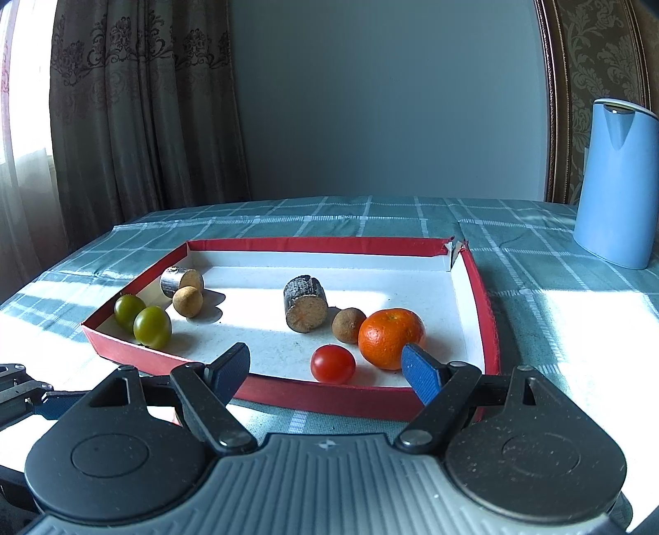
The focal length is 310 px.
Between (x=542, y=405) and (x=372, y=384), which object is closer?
(x=542, y=405)

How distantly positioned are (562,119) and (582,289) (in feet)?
2.414

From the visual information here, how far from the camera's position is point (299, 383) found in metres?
0.153

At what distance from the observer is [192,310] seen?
10.17 inches

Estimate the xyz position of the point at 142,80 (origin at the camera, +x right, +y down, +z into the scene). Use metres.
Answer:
(-0.637, -0.670, 0.763)

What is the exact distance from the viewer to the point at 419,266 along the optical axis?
1.004 ft

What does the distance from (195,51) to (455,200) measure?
1.155 meters

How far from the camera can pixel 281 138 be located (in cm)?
119.3

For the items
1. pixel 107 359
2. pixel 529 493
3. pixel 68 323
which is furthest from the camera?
pixel 68 323

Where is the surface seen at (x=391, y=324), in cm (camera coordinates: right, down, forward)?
(4.0, 3.1, 18.8)

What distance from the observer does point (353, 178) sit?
1.145 metres

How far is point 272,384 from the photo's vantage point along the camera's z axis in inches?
6.26

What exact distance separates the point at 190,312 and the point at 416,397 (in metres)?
0.207

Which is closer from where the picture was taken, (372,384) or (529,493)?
(529,493)

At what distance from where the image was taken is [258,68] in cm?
107.9

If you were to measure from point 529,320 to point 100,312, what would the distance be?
383 millimetres

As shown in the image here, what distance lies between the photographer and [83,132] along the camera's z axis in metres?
0.675

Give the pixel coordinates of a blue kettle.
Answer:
[616,181]
